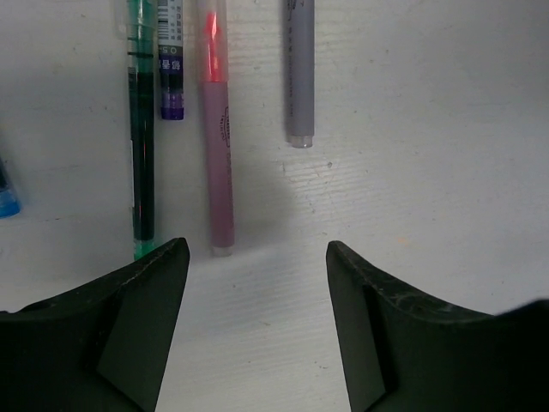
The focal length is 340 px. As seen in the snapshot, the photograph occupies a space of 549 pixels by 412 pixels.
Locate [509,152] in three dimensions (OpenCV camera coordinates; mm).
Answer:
(140, -33, 192)

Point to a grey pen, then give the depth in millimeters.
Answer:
(299,77), 145 millimeters

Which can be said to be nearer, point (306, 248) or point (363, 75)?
point (363, 75)

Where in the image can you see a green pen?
(141, 172)

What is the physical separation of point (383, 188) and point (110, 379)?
0.500 feet

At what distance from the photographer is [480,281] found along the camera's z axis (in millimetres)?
225

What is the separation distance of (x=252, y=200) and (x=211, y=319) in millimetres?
73

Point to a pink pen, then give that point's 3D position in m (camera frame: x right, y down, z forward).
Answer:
(219, 154), at (-0.021, -0.024, 0.148)

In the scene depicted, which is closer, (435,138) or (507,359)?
(507,359)

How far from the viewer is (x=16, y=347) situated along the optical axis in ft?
0.168

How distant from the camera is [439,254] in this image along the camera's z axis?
208 mm

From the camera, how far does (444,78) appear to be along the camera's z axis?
0.167m

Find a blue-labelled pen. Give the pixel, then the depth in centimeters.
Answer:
(170, 69), 13.2 centimeters

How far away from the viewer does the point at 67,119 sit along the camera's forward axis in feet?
0.449

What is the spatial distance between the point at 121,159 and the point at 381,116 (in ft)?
0.410

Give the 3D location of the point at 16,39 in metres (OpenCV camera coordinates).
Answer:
(-0.093, -0.063, 0.124)

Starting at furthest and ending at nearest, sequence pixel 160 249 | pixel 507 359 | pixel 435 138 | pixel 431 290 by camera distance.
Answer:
pixel 431 290 > pixel 435 138 > pixel 160 249 > pixel 507 359

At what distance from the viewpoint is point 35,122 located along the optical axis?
0.135m

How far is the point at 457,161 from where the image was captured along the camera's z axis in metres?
0.187

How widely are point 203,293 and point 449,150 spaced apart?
0.507 ft

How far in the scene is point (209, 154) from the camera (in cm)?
14.9
